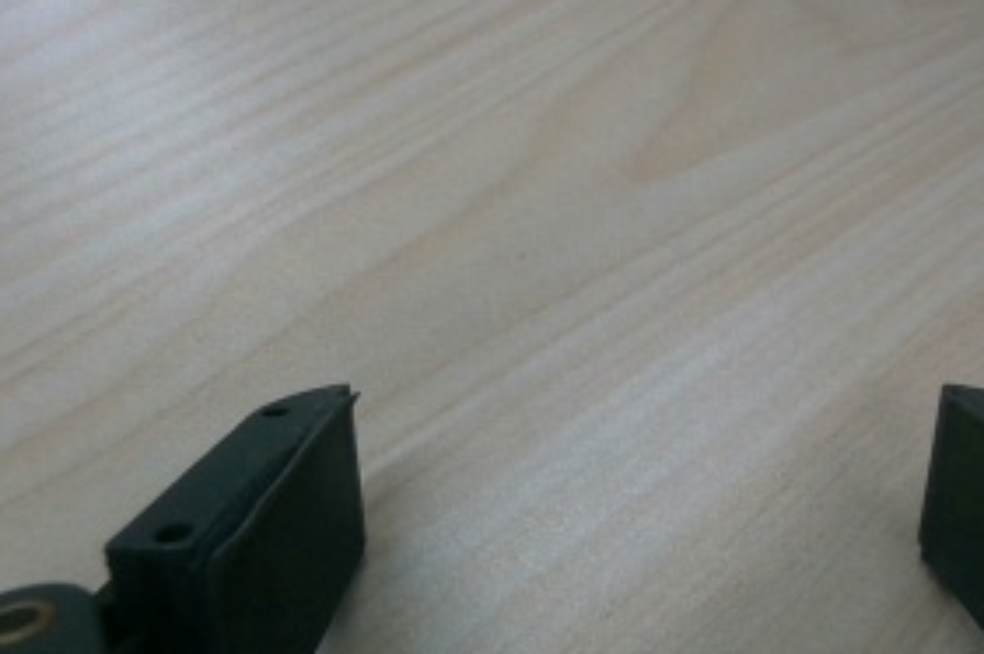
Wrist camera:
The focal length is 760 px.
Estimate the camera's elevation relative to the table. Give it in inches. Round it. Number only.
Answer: 4
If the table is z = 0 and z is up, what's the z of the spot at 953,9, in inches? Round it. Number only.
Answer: 0
